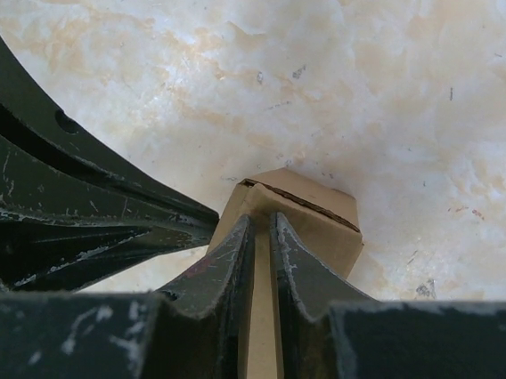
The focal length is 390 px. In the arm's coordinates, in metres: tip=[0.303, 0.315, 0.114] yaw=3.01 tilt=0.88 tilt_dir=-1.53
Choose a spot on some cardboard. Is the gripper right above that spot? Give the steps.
Cardboard: pixel (318, 209)
Spot straight below the gripper: (262, 221)
Offset right in the picture ≈ 0.021 m
Offset up in the picture ≈ 0.004 m
Picture right, in the arm's axes = (cos(yaw), sin(yaw)) = (cos(3.01), sin(3.01)) = (-0.991, 0.131)
Picture up, in the arm's axes = (-sin(yaw), cos(yaw)) = (-0.131, -0.991)
Move = offset right * picture right + offset up * picture up = 0.021 * (-0.991, 0.131) + 0.004 * (-0.131, -0.991) = (-0.021, -0.001) m
Target = tip + move = (0.303, 0.315) + (-0.021, -0.001) = (0.282, 0.314) m
Distance to move = sqrt((-0.021)^2 + (-0.001)^2) = 0.021 m
Lined up (within 0.02 m)? 0.021 >= 0.02, so no
